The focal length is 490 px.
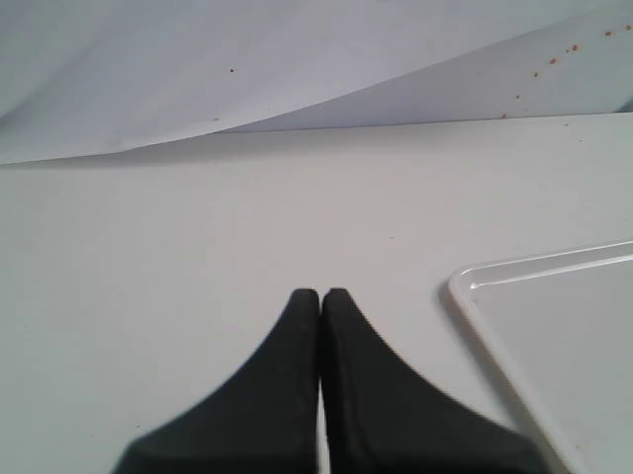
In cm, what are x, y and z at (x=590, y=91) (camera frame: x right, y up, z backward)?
(37.4, 16.8, -66.7)

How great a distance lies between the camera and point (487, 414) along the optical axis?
0.301 metres

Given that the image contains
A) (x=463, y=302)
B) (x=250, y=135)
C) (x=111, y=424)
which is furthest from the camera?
(x=250, y=135)

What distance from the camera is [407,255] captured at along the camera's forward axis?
17.26 inches

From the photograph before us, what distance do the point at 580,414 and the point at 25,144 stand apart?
636 mm

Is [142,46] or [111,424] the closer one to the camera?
[111,424]

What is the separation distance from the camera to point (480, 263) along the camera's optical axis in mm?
425

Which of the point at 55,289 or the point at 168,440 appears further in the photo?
the point at 55,289

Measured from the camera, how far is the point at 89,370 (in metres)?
0.347

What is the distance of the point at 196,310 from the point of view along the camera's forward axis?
0.392 metres

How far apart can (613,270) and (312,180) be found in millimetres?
307

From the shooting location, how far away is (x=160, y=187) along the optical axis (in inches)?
22.12

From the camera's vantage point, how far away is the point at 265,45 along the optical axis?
0.563 meters

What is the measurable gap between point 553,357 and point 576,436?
0.059 metres

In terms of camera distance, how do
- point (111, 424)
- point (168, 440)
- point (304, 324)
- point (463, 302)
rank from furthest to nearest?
1. point (463, 302)
2. point (111, 424)
3. point (304, 324)
4. point (168, 440)

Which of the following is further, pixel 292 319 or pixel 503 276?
pixel 503 276

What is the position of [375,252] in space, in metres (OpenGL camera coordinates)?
(0.055, -0.034, -0.443)

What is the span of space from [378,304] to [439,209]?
0.154 meters

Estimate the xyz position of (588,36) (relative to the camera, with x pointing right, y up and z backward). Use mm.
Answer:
(345, 226, -619)

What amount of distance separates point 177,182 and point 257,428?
0.534 metres

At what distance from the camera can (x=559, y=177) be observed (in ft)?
1.778

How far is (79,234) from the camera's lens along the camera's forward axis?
0.489 meters

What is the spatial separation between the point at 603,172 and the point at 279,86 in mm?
384
